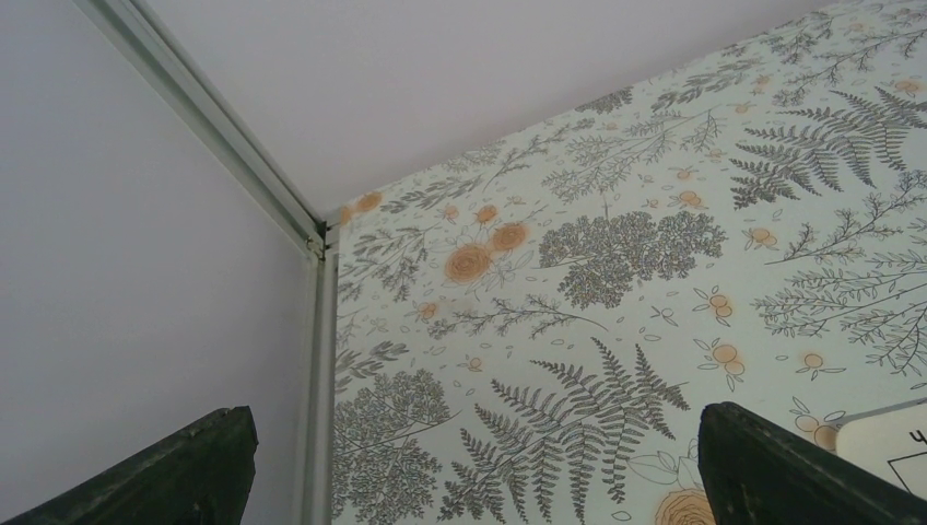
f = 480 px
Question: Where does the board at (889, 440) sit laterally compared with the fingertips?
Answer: 19.7 centimeters right

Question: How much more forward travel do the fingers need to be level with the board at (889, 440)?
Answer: 9.6 centimeters

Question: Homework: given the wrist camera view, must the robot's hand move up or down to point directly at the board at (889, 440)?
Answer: down

